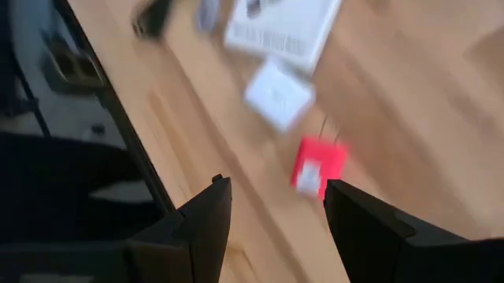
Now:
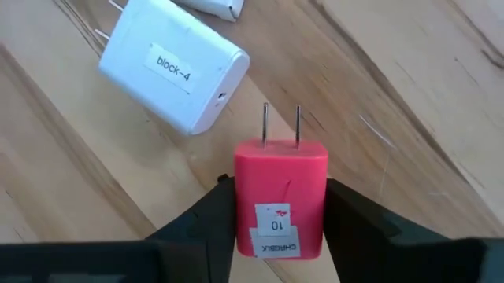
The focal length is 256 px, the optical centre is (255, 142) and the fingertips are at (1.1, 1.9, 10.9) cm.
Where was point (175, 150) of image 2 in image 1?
[271, 141]
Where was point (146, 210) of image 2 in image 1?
[249, 173]
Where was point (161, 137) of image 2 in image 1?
[264, 134]
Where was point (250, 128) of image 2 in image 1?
[315, 128]
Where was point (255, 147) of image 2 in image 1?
[314, 138]
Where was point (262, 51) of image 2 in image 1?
[325, 93]
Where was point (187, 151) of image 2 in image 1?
[278, 142]
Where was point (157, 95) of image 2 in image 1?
[271, 110]
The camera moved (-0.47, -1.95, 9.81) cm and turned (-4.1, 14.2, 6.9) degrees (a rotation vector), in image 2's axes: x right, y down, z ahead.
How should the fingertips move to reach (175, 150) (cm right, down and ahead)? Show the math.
Same point in image 1: (271, 141)
Lens distortion: small
Corrected for the turn = (271, 141) rotated by (4.1, -14.2, -6.9) degrees = (206, 124)
Parallax in x = 206 - 175 = 31 px
Pixels from centre = 206 - 255 = -49 px
Depth = (focal length · move right - pixels from centre · move ahead) / parallax = (256 · (-0.47) - (-49) · 9.81) / 31 = (-120.32 - (-480.69)) / 31 = 360.37 / 31 = 11.6 cm
Right of the camera = (x - centre x) · depth / focal length = (175 - 255) · 11.6 / 256 = -3.6 cm
Down from the camera = (y - centre y) · depth / focal length = (150 - 142) · 11.6 / 256 = 0.4 cm
From the fingertips = (right, down, depth) - fingertips = (-3.6, 0.4, 11.6) - (1.1, 1.9, 10.9) = (-4.7, -1.5, 0.7) cm
Between the fingers? maybe
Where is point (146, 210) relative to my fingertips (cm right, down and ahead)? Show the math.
Same point in image 1: (249, 173)
Lens distortion: small
Corrected for the turn = (249, 173) rotated by (4.1, -14.2, -6.9) degrees = (187, 160)
Parallax in y = 160 - 210 = -50 px
Pixels from centre = 160 - 142 = 18 px
Depth = (focal length · move down - pixels from centre · move ahead) / parallax = (256 · (-1.95) - 18 · 9.81) / (-50) = (-499.2 - 176.58) / (-50) = -675.78 / (-50) = 13.5 cm
Right of the camera = (x - centre x) · depth / focal length = (146 - 255) · 13.5 / 256 = -5.7 cm
Down from the camera = (y - centre y) · depth / focal length = (210 - 142) · 13.5 / 256 = 3.6 cm
From the fingertips = (right, down, depth) - fingertips = (-5.7, 3.6, 13.5) - (1.1, 1.9, 10.9) = (-6.8, 1.7, 2.6) cm
Between the fingers? no
